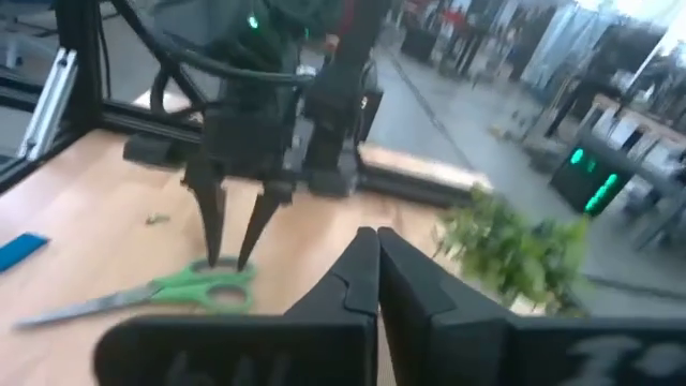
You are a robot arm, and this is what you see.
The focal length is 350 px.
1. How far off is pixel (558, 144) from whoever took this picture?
3.9 m.
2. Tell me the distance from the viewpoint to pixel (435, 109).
4.1 m.
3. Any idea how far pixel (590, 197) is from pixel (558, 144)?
1.0 m.
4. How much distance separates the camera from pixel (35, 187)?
0.4 m.
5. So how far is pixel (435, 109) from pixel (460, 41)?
1.2 m.
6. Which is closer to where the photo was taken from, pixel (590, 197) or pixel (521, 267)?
Pixel (521, 267).
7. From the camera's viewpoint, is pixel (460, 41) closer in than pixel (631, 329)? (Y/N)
N.
